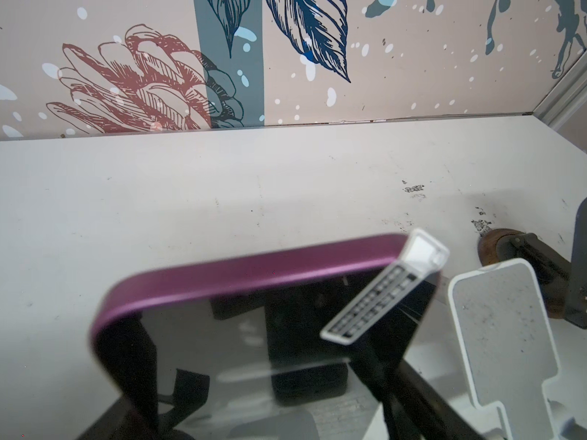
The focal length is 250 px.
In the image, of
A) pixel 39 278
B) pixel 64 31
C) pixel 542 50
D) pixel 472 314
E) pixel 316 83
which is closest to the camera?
pixel 472 314

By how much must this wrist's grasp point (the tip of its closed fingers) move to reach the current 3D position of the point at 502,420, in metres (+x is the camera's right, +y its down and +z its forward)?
(0.121, 0.054, 0.051)

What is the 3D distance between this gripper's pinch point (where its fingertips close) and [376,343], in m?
0.046

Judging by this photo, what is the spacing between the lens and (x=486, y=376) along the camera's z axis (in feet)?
0.476

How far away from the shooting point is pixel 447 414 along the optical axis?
67mm

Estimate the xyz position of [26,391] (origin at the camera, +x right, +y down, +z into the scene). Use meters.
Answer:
(-0.187, 0.112, 0.163)

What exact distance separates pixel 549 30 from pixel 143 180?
0.647 m

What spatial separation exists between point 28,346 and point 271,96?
38.4 centimetres

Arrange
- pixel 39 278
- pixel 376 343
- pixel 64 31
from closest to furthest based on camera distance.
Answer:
pixel 376 343
pixel 39 278
pixel 64 31

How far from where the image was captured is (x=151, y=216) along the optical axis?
259 mm

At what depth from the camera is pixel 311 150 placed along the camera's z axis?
1.181 ft

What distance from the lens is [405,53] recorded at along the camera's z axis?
39.5 centimetres

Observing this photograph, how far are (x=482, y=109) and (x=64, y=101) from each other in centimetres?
70.8

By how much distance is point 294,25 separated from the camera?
0.331 m

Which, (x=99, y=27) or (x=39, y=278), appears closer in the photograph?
(x=39, y=278)

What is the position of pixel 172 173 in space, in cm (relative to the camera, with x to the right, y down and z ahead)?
(-15.3, -5.5, 29.9)

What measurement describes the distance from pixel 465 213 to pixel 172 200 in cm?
35.2

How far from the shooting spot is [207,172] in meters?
0.308

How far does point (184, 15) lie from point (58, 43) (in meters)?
0.156

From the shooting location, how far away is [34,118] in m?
0.321

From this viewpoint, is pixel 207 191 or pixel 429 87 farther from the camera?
pixel 429 87

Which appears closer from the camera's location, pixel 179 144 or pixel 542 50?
pixel 179 144

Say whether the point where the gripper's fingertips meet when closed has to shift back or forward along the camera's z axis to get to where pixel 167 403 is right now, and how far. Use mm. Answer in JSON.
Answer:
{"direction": "back", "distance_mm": 37}

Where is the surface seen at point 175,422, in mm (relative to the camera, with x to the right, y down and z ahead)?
(-31, 50, 65)

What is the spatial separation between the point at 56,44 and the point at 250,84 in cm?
24.1

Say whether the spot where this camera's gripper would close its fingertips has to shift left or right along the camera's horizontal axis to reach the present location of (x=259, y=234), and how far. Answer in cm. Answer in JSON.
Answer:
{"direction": "left", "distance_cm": 2.9}

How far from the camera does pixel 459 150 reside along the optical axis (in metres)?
0.399
